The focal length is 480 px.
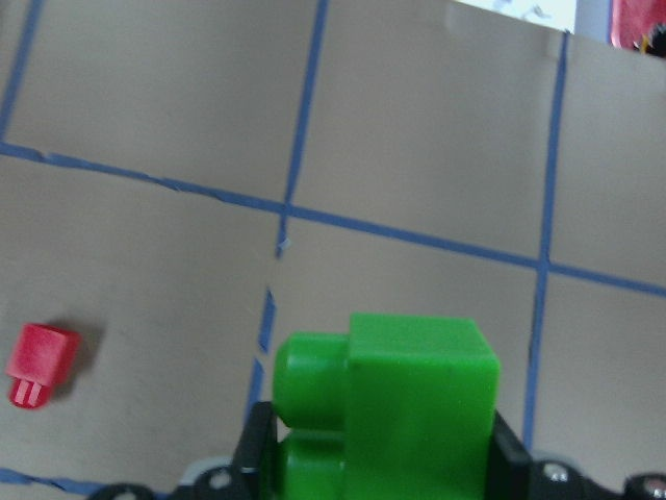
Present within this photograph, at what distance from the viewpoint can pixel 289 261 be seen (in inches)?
15.99

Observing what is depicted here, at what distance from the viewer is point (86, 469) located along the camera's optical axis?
362mm

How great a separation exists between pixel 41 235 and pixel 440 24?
0.397 m

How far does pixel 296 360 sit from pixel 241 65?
1.149 ft

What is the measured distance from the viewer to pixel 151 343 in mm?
381

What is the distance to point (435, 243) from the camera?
428 millimetres

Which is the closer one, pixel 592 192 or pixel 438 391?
pixel 438 391

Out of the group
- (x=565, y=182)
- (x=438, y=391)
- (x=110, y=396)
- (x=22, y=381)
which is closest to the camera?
(x=438, y=391)

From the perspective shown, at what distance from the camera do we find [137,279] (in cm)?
38.6

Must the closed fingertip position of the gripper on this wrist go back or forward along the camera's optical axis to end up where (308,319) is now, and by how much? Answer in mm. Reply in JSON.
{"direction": "forward", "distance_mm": 242}

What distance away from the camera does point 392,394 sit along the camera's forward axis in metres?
0.126

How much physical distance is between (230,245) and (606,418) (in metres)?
0.362

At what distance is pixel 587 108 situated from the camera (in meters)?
0.470

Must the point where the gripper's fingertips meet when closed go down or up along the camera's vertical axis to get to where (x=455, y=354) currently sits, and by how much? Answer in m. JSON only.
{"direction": "up", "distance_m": 0.030}

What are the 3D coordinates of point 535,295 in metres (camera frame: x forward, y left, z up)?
(0.435, -0.180, -0.041)

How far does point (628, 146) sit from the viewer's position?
18.54 inches

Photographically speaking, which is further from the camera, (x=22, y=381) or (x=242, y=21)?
(x=242, y=21)

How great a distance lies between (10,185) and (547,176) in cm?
46.3

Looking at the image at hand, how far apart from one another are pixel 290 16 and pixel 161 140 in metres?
0.163

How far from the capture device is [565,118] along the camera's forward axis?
0.465 metres

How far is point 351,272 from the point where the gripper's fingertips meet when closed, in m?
0.256

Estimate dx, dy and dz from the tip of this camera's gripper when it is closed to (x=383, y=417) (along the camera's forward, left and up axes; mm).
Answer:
(-33, -1, 14)

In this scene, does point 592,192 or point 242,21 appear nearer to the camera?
point 242,21

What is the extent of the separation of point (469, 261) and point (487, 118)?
138 mm

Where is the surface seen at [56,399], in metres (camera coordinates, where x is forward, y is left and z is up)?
(0.366, 0.211, -0.113)

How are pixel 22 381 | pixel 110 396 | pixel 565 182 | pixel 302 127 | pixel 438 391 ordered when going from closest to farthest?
pixel 438 391, pixel 22 381, pixel 110 396, pixel 302 127, pixel 565 182

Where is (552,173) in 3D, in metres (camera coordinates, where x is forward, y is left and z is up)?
(0.455, -0.204, 0.072)
